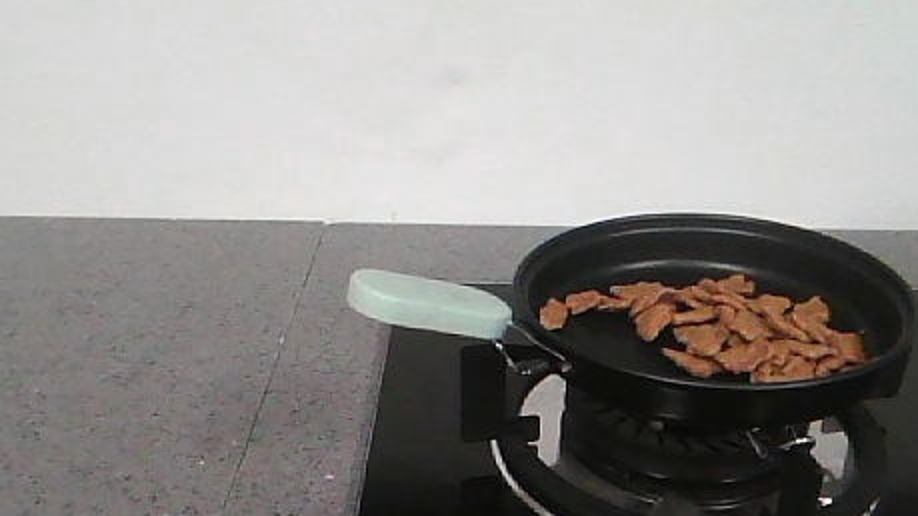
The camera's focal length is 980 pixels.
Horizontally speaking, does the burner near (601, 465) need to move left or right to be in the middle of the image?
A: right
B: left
B
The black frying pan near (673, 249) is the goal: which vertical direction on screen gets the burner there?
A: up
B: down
A
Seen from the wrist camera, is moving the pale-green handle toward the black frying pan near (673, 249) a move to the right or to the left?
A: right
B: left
A
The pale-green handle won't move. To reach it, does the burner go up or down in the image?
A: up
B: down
A
